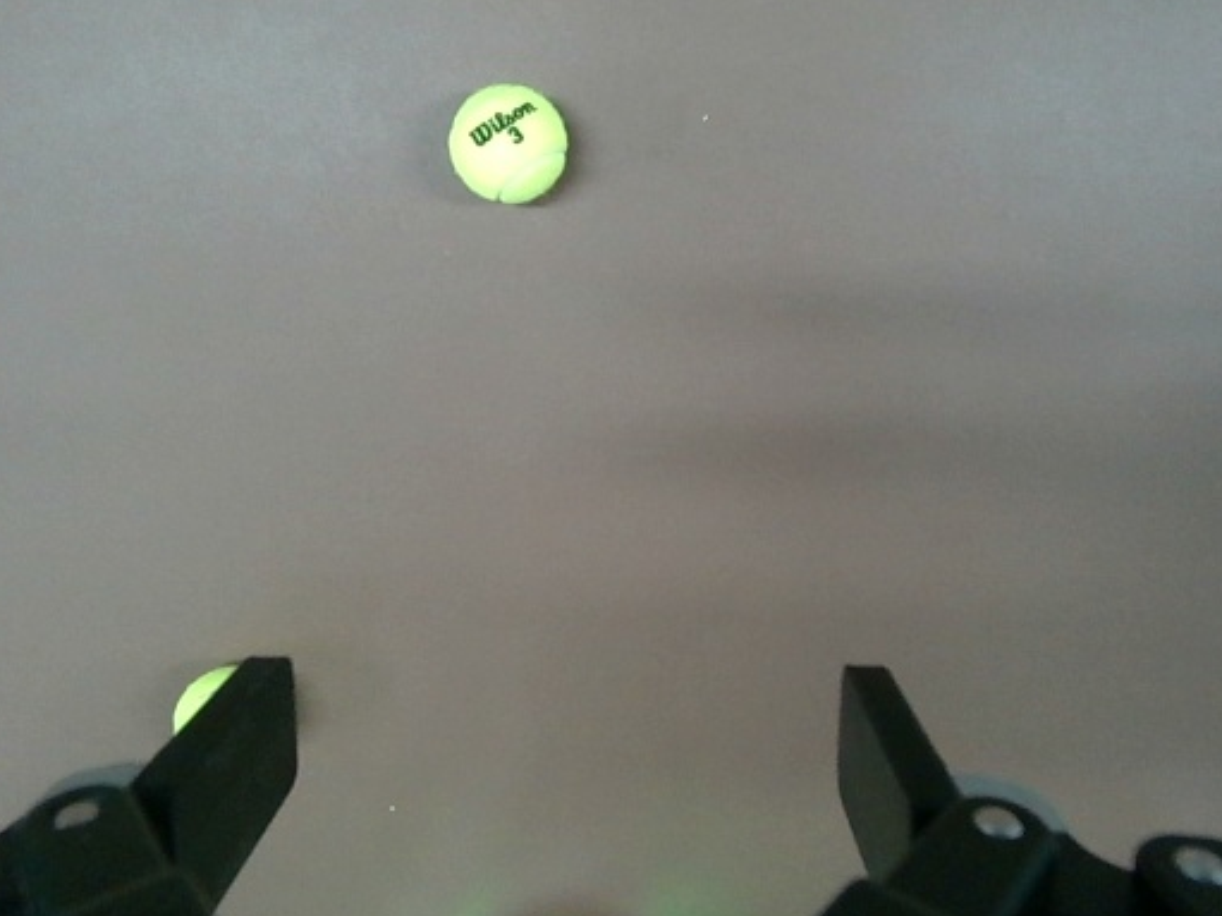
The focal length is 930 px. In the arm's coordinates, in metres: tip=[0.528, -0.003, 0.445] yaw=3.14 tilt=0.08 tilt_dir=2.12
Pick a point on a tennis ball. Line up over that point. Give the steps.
Tennis ball: at (510, 130)
Spot straight below the gripper: (581, 354)
Gap right in the picture ≈ -0.036 m
Gap up in the picture ≈ 0.138 m
Picture right, in the arm's axes = (cos(yaw), sin(yaw)) = (cos(3.14), sin(3.14)) = (-1.000, 0.002)
Picture up, in the arm's axes = (-sin(yaw), cos(yaw)) = (-0.002, -1.000)
Move = gap right × picture right + gap up × picture up = -0.036 × (-1.000, 0.002) + 0.138 × (-0.002, -1.000) = (0.036, -0.138) m
Goal = tip + move = (0.528, -0.003) + (0.036, -0.138) = (0.564, -0.141) m
Distance to move = √(0.036² + (-0.138)²) = 0.143 m
Lined up before moving (within 0.02 m)? 0.143 ≥ 0.02, so no
